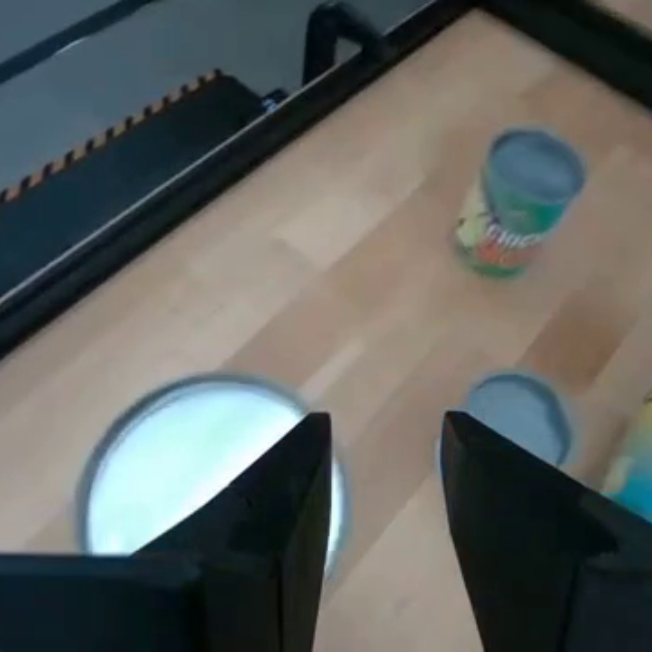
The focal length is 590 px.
Input: To tow the silver-topped can at pixel [531, 180] further from the centre of the photo, which side of it should the rope be tied to, right or left?
A. right B. left
Output: A.
Input: Taking x to grow rightward, would the offset dx = x_object - x_centre for the silver-topped can at pixel [531, 180] be negative or positive?
A. negative B. positive
Output: B.
